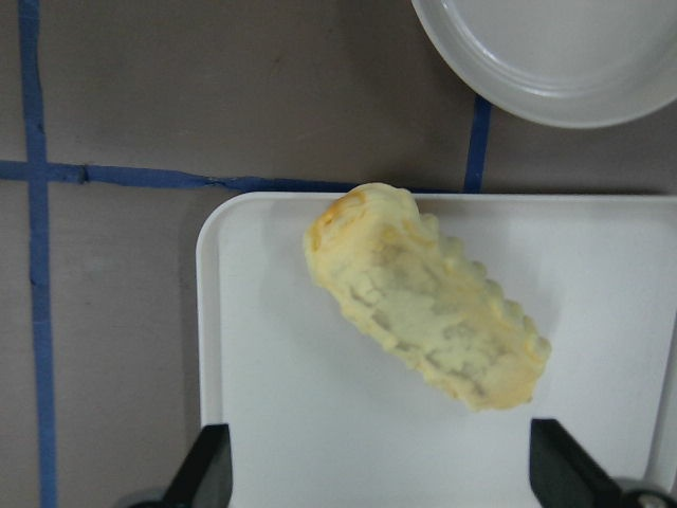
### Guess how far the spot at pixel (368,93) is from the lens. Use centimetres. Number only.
26.6

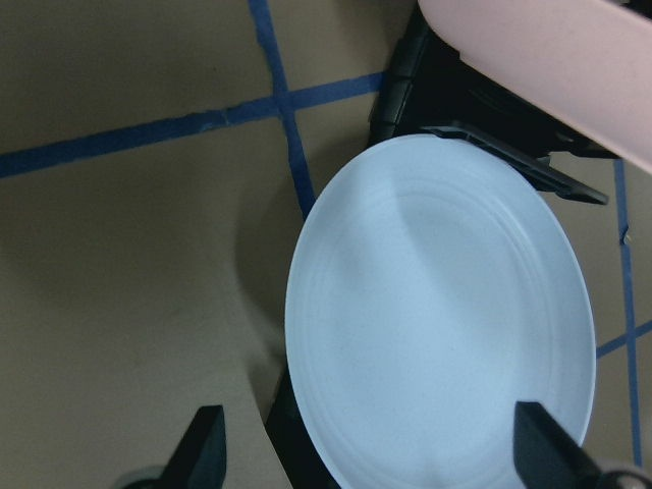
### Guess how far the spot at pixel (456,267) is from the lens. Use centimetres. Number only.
27.2

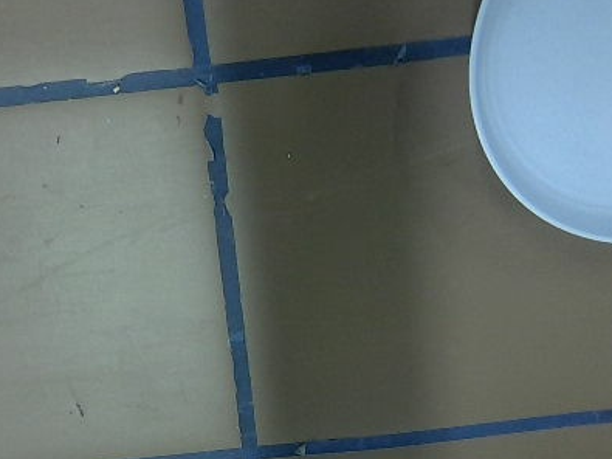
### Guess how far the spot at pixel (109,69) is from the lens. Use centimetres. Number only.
37.7

